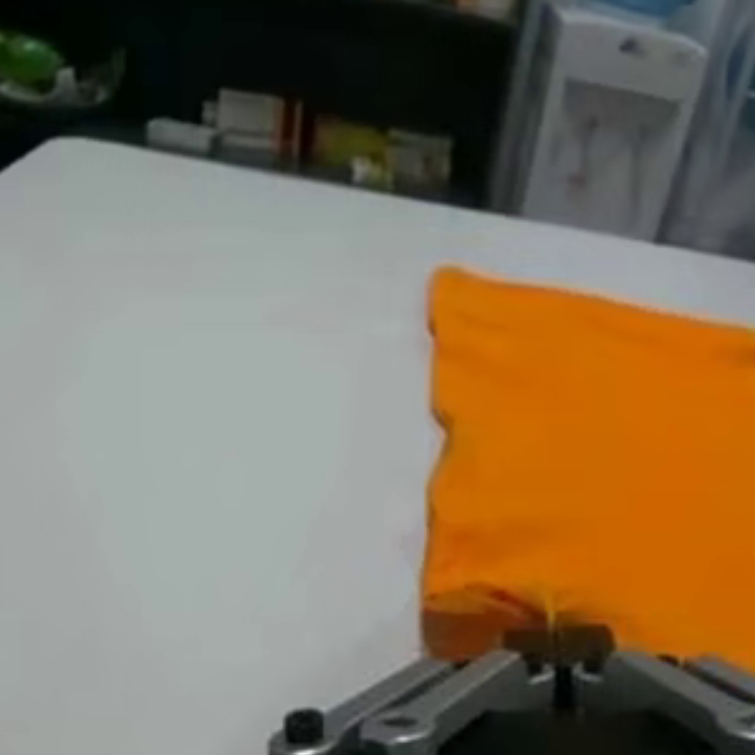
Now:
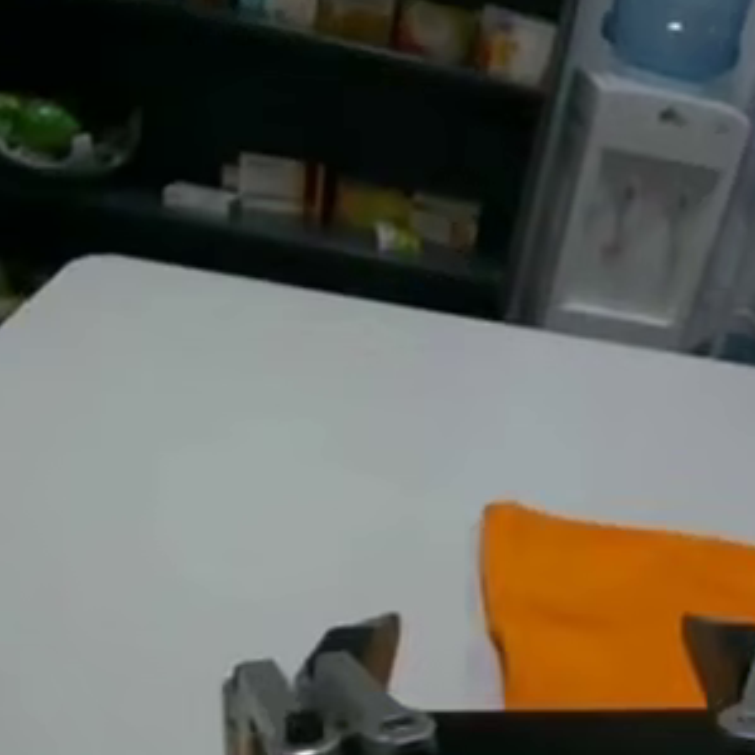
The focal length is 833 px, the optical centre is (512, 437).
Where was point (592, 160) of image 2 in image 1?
[555, 92]
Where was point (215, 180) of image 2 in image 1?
[197, 117]
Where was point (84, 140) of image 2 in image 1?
[68, 74]
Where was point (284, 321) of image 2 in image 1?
[236, 195]
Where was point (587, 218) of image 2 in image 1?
[552, 149]
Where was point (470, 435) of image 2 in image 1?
[392, 280]
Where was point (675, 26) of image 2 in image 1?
out of view
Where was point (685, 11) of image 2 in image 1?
out of view
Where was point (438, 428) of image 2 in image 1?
[364, 273]
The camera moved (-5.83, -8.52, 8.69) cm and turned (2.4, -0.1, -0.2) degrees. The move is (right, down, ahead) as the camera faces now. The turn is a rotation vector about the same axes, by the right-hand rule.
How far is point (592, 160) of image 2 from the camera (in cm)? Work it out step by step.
Same point in image 1: (555, 92)
Lens distortion: small
Without the rotation = (555, 92) rotated by (-2.4, 0.1, 0.2) degrees = (557, 132)
Disparity in x = 557 - 592 = -35 px
Pixels from centre = 557 - 512 = 45 px
Depth = (focal length * move right - pixels from centre * move ahead) / disparity = (833 * (-5.83) - 45 * 8.69) / (-35) = (-4856.39 - 391.05) / (-35) = -5247.44 / (-35) = 149.9 cm
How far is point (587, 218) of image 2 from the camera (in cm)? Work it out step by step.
Same point in image 1: (552, 149)
Lens distortion: small
Without the rotation = (552, 149) rotated by (-2.4, 0.1, 0.2) degrees = (554, 188)
Disparity in x = 554 - 587 = -33 px
Pixels from centre = 554 - 512 = 42 px
Depth = (focal length * move right - pixels from centre * move ahead) / disparity = (833 * (-5.83) - 42 * 8.69) / (-33) = (-4856.39 - 364.98) / (-33) = -5221.37 / (-33) = 158.2 cm
